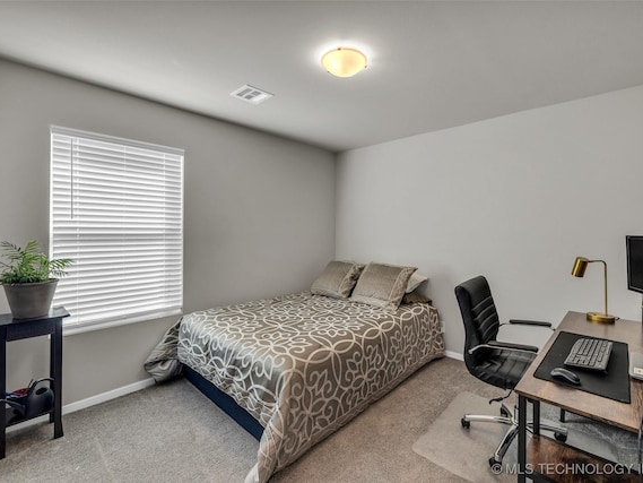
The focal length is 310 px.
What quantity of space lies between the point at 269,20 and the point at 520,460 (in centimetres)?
238

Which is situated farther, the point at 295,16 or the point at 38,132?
the point at 38,132

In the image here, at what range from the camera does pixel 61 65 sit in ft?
7.18

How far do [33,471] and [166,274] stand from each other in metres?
1.46

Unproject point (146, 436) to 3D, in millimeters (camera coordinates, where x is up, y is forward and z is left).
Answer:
(-1292, 2123, 1157)

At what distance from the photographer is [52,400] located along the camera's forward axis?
2100 millimetres

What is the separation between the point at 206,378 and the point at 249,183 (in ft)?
6.42

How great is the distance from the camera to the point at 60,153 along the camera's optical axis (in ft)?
7.69

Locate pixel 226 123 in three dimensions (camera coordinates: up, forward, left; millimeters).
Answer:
(1206, 3236, 965)

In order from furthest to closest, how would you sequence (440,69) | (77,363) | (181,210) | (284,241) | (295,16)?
(284,241) > (181,210) > (77,363) > (440,69) > (295,16)

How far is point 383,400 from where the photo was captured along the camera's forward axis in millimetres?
2465

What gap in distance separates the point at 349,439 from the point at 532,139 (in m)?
2.88

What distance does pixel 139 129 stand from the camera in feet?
8.85

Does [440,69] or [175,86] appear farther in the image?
[175,86]

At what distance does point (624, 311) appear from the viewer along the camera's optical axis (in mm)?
2291

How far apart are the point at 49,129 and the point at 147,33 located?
3.73 ft

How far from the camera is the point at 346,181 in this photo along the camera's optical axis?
4.27m

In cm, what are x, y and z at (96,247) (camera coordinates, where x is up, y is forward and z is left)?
(-4, 250, 174)

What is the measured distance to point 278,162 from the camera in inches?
146

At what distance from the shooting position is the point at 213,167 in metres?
3.15

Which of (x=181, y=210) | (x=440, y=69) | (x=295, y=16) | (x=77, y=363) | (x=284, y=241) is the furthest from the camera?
(x=284, y=241)

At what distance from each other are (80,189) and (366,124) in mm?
2536

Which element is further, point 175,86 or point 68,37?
point 175,86
